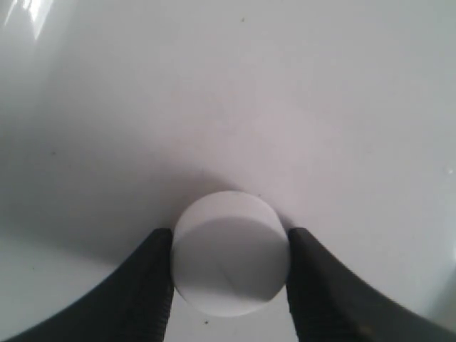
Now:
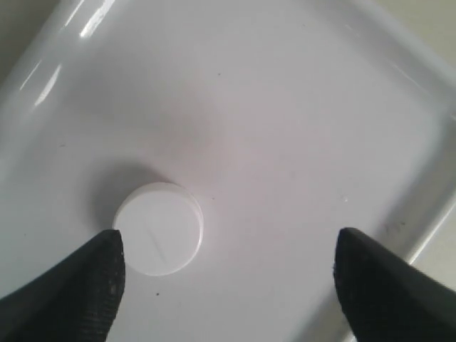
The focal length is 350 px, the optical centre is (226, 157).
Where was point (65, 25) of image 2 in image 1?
out of view
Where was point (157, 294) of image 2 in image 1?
[206, 322]
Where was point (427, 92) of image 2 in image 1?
out of view
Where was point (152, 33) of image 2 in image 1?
out of view
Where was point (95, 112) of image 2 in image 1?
[84, 103]
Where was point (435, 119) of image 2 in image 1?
out of view
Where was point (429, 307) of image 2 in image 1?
on the gripper
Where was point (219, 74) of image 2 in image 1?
[239, 20]
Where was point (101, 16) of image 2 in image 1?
out of view
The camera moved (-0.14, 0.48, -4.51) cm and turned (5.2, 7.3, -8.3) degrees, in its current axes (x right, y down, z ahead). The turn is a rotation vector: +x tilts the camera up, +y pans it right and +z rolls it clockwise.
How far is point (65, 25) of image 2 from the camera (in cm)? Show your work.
In image 1: out of view, so can't triangulate
Estimated depth ≈ 15.1 cm
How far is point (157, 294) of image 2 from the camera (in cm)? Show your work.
In image 1: (206, 322)
Lens distortion: small
Corrected for the turn = (206, 322) rotated by (-5.2, -7.3, 8.3) degrees = (131, 358)
Disparity in y = 358 - 294 = 64 px
Pixels from centre = 358 - 157 = 201 px
Depth = (focal length · move down - pixels from centre · move ahead) / disparity = (350 · 0.48 - 201 · (-4.51)) / 64 = (168 - (-906.51)) / 64 = 1074.51 / 64 = 16.8 cm
